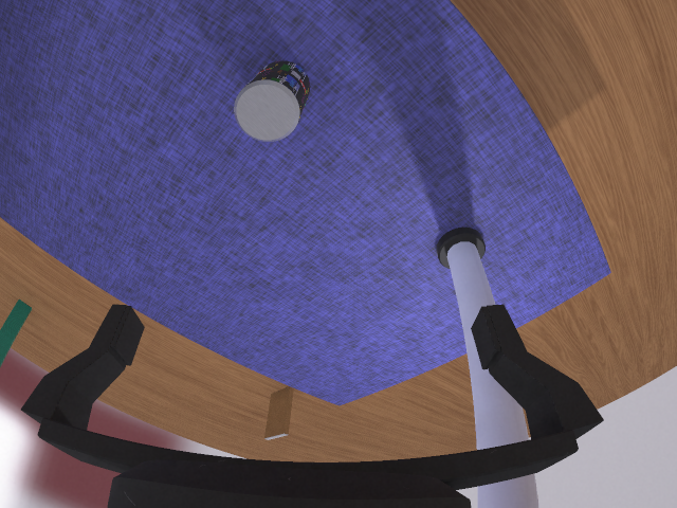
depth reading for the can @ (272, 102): 339 mm
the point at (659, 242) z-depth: 1316 mm
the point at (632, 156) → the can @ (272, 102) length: 1464 mm
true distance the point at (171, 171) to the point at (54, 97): 270 mm
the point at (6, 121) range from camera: 426 mm
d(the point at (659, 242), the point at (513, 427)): 1885 mm
